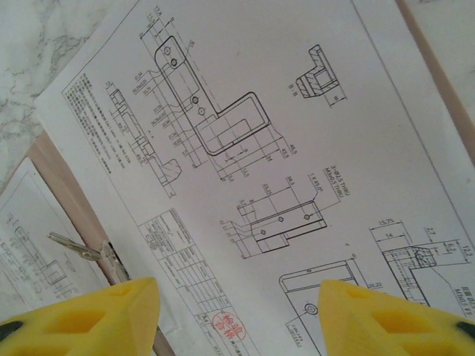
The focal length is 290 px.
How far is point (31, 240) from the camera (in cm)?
31.0
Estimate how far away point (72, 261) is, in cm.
28.1
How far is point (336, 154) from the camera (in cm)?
13.2
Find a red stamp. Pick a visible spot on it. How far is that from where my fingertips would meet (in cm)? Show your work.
Where the fingertips would meet: pixel (239, 293), depth ≈ 9.3 cm
Red stamp: pixel (228, 325), depth ≈ 20.4 cm
Ahead = object depth - fingertip depth = 20.4 - 9.3 = 11.1 cm
Right of the fingertips ≈ -0.7 cm
Down from the fingertips ≈ 6.6 cm
Distance = √(ahead² + right² + down²) = √(11.1² + (-0.7)² + 6.6²) = 12.9 cm
